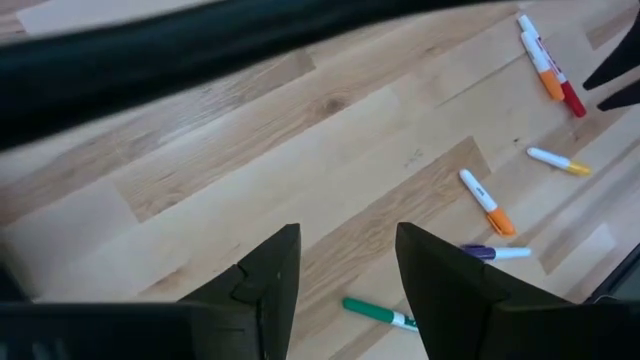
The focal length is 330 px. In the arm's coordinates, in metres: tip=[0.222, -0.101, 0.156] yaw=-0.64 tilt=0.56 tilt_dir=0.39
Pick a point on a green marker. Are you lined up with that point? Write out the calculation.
Green marker: pixel (385, 315)
Where the gripper would land: (272, 230)
Offset right in the picture ≈ 0.099 m
Offset up in the picture ≈ -0.074 m
Picture right, in the arm's axes = (cos(yaw), sin(yaw)) = (cos(-0.64), sin(-0.64)) = (0.802, -0.597)
Picture up, in the arm's axes = (-sin(yaw), cos(yaw)) = (0.597, 0.802)
Move = offset right * picture right + offset up * picture up = 0.099 * (0.802, -0.597) + (-0.074) * (0.597, 0.802) = (0.035, -0.118) m
New position = tip + move = (0.222, -0.101) + (0.035, -0.118) = (0.257, -0.219) m
Length of the move = sqrt(0.035^2 + (-0.118)^2) = 0.123 m
Lined up (within 0.02 m)? 0.123 >= 0.02, so no
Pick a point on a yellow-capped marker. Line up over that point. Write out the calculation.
Yellow-capped marker: pixel (574, 168)
Where the gripper would land: (272, 230)
Offset right in the picture ≈ 0.334 m
Offset up in the picture ≈ 0.068 m
Picture right, in the arm's axes = (cos(yaw), sin(yaw)) = (cos(-0.64), sin(-0.64)) = (0.802, -0.597)
Picture up, in the arm's axes = (-sin(yaw), cos(yaw)) = (0.597, 0.802)
Move = offset right * picture right + offset up * picture up = 0.334 * (0.802, -0.597) + 0.068 * (0.597, 0.802) = (0.308, -0.145) m
New position = tip + move = (0.222, -0.101) + (0.308, -0.145) = (0.530, -0.246) m
Length of the move = sqrt(0.308^2 + (-0.145)^2) = 0.340 m
Lined up before the move (within 0.02 m)? 0.340 >= 0.02, so no
